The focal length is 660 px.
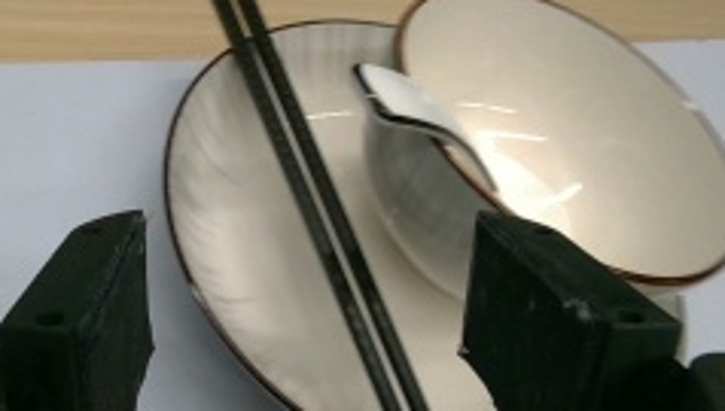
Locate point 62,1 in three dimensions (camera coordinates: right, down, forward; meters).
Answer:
(-0.134, -0.092, 0.288)

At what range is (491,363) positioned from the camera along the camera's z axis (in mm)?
101

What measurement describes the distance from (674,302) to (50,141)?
0.722ft

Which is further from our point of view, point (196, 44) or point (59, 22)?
point (196, 44)

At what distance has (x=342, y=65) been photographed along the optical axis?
26.5 cm

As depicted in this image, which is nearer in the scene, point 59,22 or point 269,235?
point 269,235

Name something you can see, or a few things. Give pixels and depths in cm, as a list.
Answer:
- plate (263, 263): 21.3 cm

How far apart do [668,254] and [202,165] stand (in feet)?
0.47

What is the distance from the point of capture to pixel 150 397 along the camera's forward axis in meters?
0.18

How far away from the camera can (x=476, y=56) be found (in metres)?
0.23

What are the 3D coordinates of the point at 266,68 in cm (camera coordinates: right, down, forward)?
(-3.4, -4.8, 23.3)

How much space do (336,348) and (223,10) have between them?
129 millimetres

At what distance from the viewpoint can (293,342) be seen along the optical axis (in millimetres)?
201

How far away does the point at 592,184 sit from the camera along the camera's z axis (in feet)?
0.79

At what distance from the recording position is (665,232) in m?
0.22

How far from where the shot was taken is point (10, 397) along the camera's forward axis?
0.226ft

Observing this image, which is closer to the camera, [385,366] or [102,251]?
[102,251]

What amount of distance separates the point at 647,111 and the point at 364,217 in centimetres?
10.0
